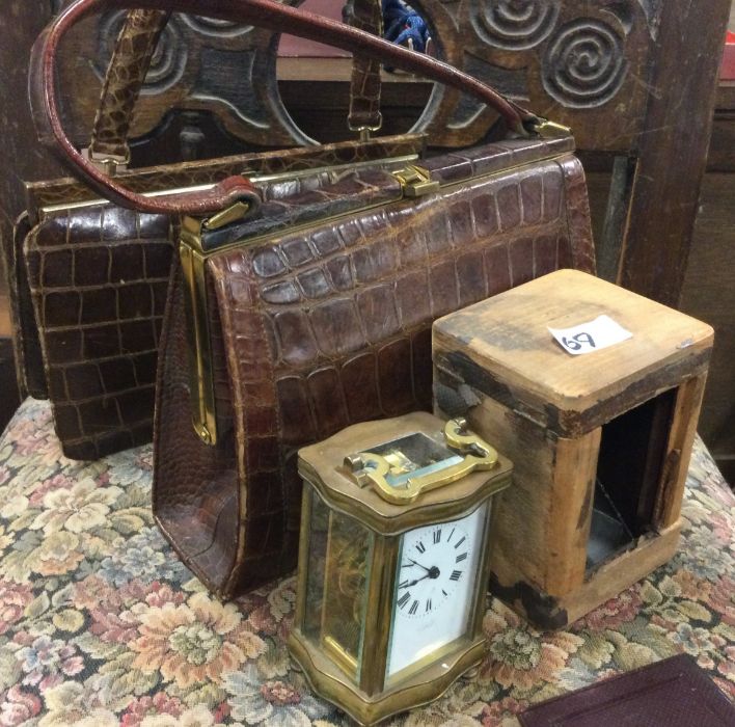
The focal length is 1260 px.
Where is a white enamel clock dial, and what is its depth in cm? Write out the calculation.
Location: (434, 587)
Edges: (392, 674), (486, 504)
Span in the image = √((486 − 392)² + (674 − 504)²) = 194 px
True span ≈ 8.6 cm
Depth = focal length × true span / span in the image = 1260 × 8.6 / 194 = 55.9 cm
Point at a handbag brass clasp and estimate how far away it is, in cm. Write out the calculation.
Location: (416, 181)
Edges: (393, 173), (438, 189)
Span in the image = √((438 − 393)² + (189 − 173)²) = 48 px
True span ≈ 2.4 cm
Depth = focal length × true span / span in the image = 1260 × 2.4 / 48 = 63.0 cm
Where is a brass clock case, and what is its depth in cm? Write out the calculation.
Location: (376, 559)
Edges: (354, 718), (416, 412)
Span in the image = √((416 − 354)² + (718 − 412)²) = 312 px
True span ≈ 13.7 cm
Depth = focal length × true span / span in the image = 1260 × 13.7 / 312 = 55.3 cm
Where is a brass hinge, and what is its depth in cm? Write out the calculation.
Location: (197, 331)
Edges: (189, 217), (206, 443)
Span in the image = √((206 − 189)² + (443 − 217)²) = 227 px
True span ≈ 10.6 cm
Depth = focal length × true span / span in the image = 1260 × 10.6 / 227 = 58.8 cm
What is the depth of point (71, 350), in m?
0.674
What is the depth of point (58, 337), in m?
0.667
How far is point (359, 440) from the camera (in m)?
0.565
